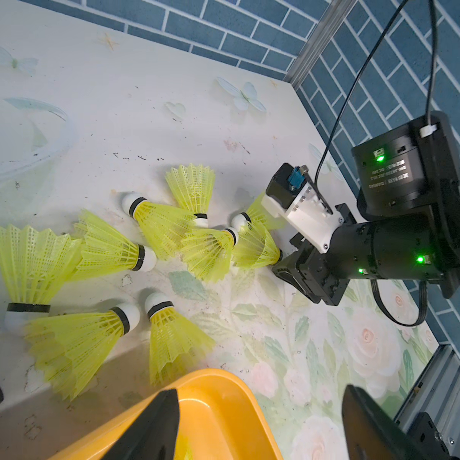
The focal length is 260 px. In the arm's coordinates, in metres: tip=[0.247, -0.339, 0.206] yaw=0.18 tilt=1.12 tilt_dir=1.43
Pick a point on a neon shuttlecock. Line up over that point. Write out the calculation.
Neon shuttlecock: at (73, 340)
Going straight down, the gripper lands at: (143, 408)
Gap right in the picture ≈ -0.069 m
Gap up in the picture ≈ 0.037 m
Picture right, in the arm's axes = (cos(yaw), sin(yaw)) = (cos(0.18), sin(0.18)) = (0.984, 0.179)
Picture up, in the arm's axes = (-sin(yaw), cos(yaw)) = (-0.179, 0.984)
Move = gap right × picture right + gap up × picture up = -0.069 × (0.984, 0.179) + 0.037 × (-0.179, 0.984) = (-0.075, 0.024) m
Target = tip + move = (0.247, -0.339) + (-0.075, 0.024) = (0.172, -0.315) m
Length of the move = √((-0.075)² + 0.024²) = 0.079 m
Lined up to begin with (within 0.02 m)? 0.079 ≥ 0.02, so no
